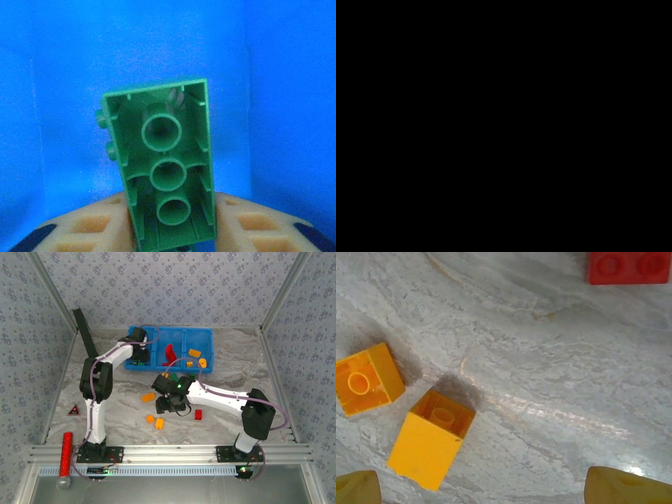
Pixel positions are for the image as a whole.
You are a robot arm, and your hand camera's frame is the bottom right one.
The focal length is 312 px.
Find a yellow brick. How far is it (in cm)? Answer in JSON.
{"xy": [429, 440], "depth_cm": 15.9}
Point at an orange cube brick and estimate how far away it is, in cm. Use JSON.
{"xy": [363, 379], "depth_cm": 17.1}
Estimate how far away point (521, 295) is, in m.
0.160
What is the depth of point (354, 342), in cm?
18.7
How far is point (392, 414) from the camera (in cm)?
19.7
